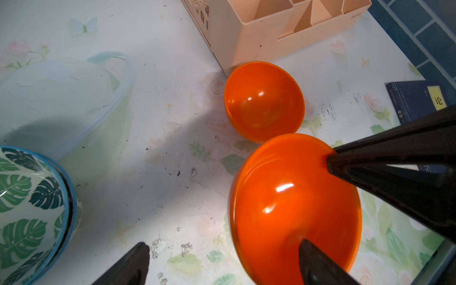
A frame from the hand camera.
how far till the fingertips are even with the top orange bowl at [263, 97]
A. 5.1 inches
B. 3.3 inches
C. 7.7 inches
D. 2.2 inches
C
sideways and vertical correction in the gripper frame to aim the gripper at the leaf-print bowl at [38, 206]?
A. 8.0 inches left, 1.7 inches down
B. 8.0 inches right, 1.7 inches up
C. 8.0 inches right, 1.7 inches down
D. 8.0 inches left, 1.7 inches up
A
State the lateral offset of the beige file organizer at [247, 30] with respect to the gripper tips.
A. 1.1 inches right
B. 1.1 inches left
A
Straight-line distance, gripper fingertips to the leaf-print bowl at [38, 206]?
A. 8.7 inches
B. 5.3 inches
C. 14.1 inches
A
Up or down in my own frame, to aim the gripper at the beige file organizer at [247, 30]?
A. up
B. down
A
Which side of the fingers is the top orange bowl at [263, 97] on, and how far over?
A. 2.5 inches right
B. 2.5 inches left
A
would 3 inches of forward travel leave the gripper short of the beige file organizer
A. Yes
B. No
A
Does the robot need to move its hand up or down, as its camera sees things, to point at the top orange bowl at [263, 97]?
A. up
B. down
A
